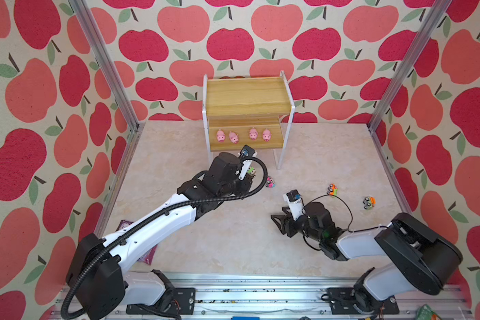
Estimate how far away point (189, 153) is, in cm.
113.1
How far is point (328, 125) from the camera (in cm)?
124.6
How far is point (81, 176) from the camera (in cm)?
86.3
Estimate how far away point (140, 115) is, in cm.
123.6
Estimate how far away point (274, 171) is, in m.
1.063
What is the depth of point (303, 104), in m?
1.197
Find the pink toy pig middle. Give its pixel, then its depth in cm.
(234, 138), 93.6 cm
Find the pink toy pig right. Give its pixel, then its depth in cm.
(220, 136), 94.3 cm
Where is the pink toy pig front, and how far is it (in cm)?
(266, 134), 95.0 cm
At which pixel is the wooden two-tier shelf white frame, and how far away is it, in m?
(240, 113), 0.802 m
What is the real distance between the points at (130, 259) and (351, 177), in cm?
90.3
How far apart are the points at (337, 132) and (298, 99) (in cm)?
25.1
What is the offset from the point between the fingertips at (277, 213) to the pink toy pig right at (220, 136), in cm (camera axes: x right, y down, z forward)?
-20.9, -28.2, 3.6
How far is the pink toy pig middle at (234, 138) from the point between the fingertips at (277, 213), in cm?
31.9
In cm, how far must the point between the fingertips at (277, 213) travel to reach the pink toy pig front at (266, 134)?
29.4
